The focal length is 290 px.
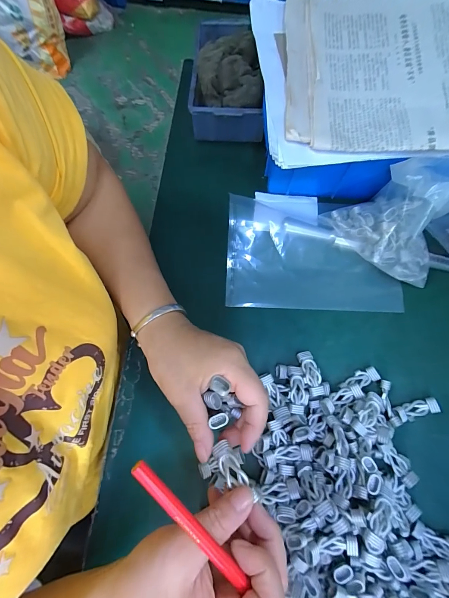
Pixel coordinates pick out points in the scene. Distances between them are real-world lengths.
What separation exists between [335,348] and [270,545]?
7.59 inches

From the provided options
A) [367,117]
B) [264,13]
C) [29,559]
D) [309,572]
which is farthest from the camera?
[264,13]

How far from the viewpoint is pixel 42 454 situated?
19.7cm

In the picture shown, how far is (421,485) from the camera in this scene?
0.288 m

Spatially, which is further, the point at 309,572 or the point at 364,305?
the point at 364,305

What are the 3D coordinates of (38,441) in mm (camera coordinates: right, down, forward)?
(-124, 95, 196)

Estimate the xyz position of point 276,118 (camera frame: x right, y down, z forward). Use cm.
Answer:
(5.1, -17.5, 28.6)

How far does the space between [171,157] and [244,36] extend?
6.82 inches

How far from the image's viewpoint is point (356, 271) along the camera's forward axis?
1.106ft

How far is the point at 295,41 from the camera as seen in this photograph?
303 millimetres

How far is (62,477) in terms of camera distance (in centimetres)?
21.1

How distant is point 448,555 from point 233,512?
222 mm

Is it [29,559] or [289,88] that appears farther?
[289,88]

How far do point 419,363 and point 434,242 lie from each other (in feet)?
0.463

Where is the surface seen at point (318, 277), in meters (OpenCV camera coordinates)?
(0.108, -0.025, 0.338)

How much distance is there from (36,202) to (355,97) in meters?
0.300

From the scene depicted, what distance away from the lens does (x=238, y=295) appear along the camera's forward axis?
339 millimetres

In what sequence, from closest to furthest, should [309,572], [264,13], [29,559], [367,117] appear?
[29,559] → [309,572] → [367,117] → [264,13]

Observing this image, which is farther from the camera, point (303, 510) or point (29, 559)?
point (303, 510)

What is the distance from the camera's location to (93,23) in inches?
66.23

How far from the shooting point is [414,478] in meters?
0.273

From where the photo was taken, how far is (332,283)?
338mm

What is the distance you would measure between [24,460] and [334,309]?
0.306 meters
